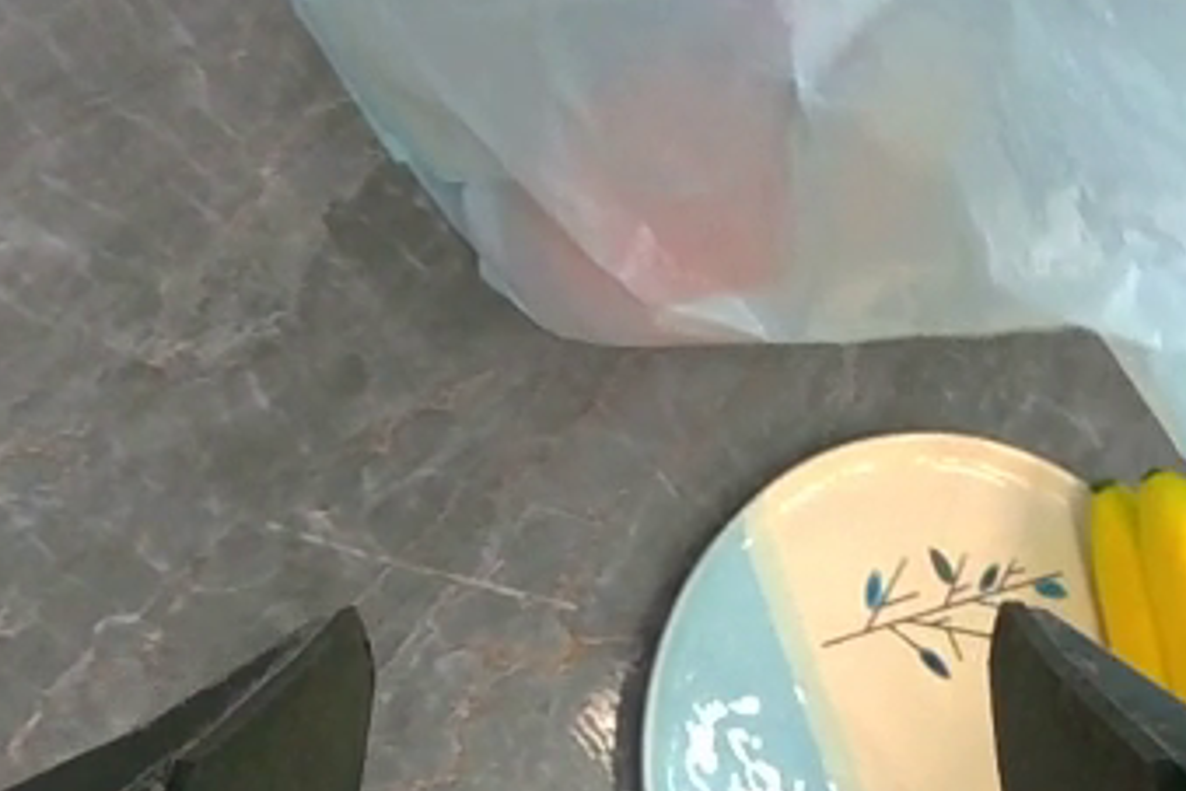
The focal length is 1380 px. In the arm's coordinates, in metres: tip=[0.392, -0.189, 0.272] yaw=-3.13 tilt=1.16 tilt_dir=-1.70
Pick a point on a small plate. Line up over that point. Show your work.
Small plate: at (816, 726)
Where the gripper would land: (417, 761)
Offset right in the picture ~ 0.120 m
Offset up in the picture ~ 0.012 m
Picture right, in the arm's axes = (cos(yaw), sin(yaw)) = (cos(-3.13), sin(-3.13)) = (-1.000, -0.012)
Picture up, in the arm's axes = (-sin(yaw), cos(yaw)) = (0.012, -1.000)
Move = offset right * picture right + offset up * picture up = 0.120 * (-1.000, -0.012) + 0.012 * (0.012, -1.000) = (-0.120, -0.013) m
Target = tip + move = (0.392, -0.189) + (-0.120, -0.013) = (0.272, -0.202) m
Distance to move = sqrt((-0.120)**2 + (-0.013)**2) = 0.121 m
Lined up to begin with (within 0.02 m)? 0.121 >= 0.02, so no
